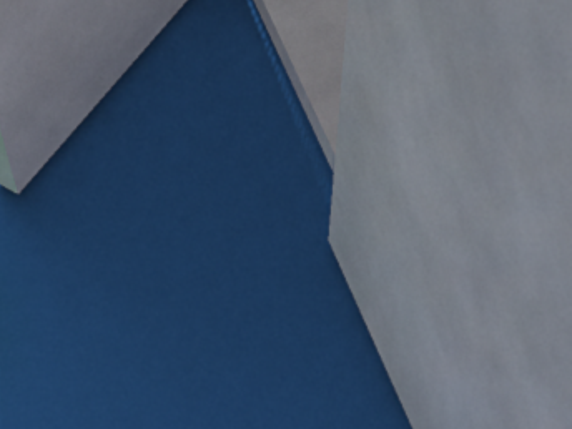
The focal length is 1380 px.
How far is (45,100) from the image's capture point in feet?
1.848

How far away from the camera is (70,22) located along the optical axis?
551mm

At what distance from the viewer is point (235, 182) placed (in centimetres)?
58.9

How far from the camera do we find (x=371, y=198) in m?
0.487

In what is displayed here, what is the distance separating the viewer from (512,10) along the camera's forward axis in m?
0.320

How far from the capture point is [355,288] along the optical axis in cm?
55.1
